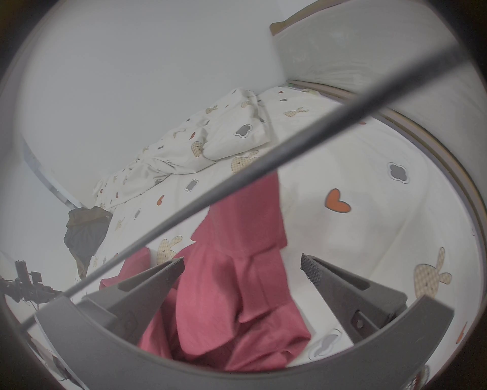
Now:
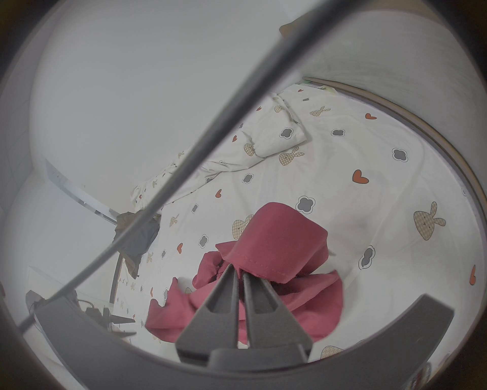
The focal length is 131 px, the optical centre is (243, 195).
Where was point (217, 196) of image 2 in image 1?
[158, 203]
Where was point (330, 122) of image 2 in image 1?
[306, 124]
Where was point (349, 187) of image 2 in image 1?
[319, 216]
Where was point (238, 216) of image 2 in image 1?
[167, 234]
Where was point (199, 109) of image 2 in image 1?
[169, 101]
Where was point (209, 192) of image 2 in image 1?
[153, 197]
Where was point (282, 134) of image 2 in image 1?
[238, 131]
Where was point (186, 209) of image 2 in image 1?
[130, 213]
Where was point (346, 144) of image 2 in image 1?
[322, 150]
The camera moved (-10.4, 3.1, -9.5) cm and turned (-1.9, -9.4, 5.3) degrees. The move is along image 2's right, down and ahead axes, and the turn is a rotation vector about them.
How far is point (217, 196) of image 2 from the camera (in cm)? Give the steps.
Same point in image 1: (158, 203)
Lens distortion: too large to triangulate
Depth ≈ 51.7 cm
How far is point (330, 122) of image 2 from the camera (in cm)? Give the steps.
Same point in image 1: (306, 124)
Lens distortion: too large to triangulate
Depth ≈ 37.4 cm
